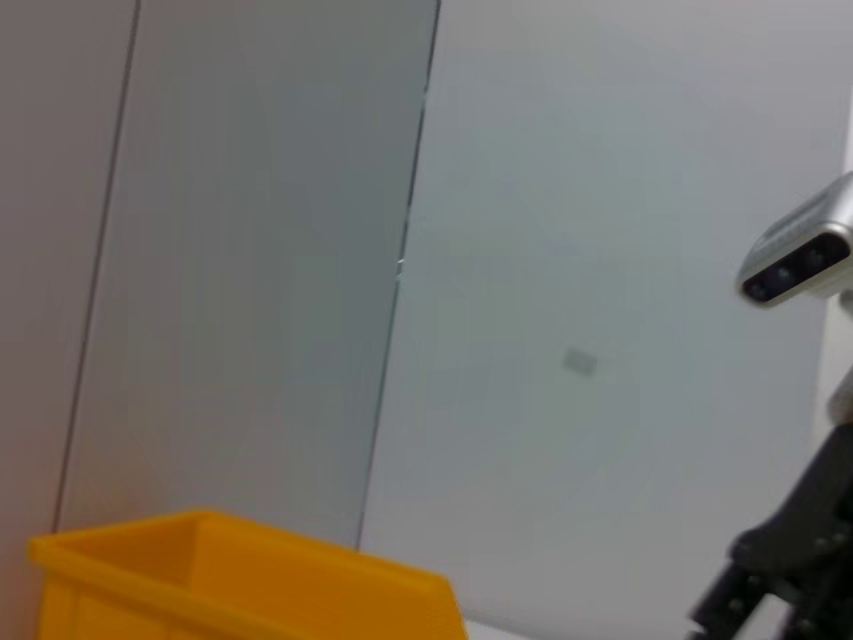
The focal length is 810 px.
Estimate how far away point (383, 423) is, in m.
0.824
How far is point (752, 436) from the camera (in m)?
0.714
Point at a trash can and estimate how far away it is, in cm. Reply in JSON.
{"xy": [241, 587], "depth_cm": 51.4}
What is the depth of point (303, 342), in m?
0.677
